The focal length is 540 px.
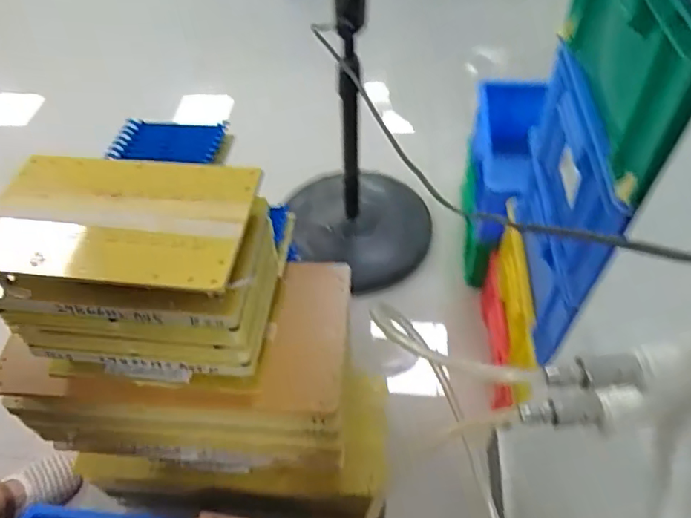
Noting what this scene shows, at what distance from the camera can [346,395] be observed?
0.825m

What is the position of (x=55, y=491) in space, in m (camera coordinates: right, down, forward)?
(-0.526, 0.421, 0.950)

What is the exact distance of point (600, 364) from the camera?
0.385 metres

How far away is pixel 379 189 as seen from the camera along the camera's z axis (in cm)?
139.0

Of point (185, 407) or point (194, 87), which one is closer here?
point (185, 407)

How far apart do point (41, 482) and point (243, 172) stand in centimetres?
79.4

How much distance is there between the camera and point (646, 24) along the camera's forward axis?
1.605 ft

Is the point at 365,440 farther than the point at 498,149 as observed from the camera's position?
No

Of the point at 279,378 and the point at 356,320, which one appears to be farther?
the point at 356,320

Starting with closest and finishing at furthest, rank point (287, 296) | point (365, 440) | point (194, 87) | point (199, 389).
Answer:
point (199, 389) → point (287, 296) → point (365, 440) → point (194, 87)

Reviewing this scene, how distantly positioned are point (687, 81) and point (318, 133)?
1148 mm

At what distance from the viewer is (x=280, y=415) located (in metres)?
0.572

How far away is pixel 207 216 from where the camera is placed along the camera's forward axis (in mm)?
492

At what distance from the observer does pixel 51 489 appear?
0.950 m

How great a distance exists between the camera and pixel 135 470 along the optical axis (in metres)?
0.822

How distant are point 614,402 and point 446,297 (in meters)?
0.829

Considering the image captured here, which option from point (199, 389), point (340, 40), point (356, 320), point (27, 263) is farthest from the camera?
point (356, 320)

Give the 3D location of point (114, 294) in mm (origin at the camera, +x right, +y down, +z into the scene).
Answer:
(-204, 31, 465)

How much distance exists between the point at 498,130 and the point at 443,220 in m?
0.243

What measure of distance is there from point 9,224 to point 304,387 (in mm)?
327

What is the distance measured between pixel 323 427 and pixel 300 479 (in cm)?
26.3

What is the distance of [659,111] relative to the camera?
466mm

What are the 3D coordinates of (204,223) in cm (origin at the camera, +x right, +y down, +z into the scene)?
(-12.9, -3.2, 48.3)
